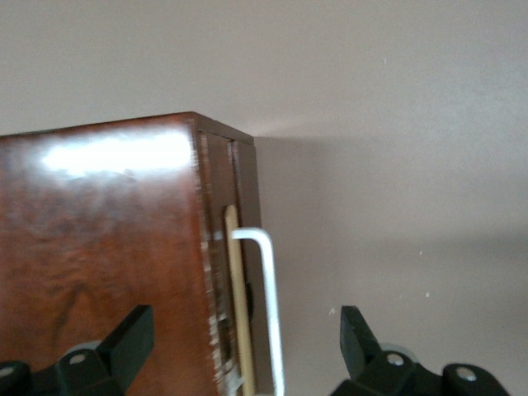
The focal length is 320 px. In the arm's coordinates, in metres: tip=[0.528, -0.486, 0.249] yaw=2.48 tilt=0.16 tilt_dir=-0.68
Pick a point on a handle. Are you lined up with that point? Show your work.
Handle: at (259, 235)
Spot straight below the gripper: (273, 265)
Offset right in the image: about -0.012 m
Offset up in the image: about 0.025 m
Image right, in the arm's axes = (cos(yaw), sin(yaw)) = (cos(2.48), sin(2.48)) = (-0.789, 0.614)
Image up, in the arm's axes = (-sin(yaw), cos(yaw)) = (-0.614, -0.789)
Move = offset right * image right + offset up * image up = -0.012 * (-0.789, 0.614) + 0.025 * (-0.614, -0.789) = (-0.006, -0.027) m
Goal = tip + move = (0.528, -0.486) + (-0.006, -0.027) = (0.522, -0.513) m
Distance to move = sqrt((-0.006)^2 + (-0.027)^2) = 0.028 m
Lined up (within 0.02 m)? 0.028 >= 0.02, so no
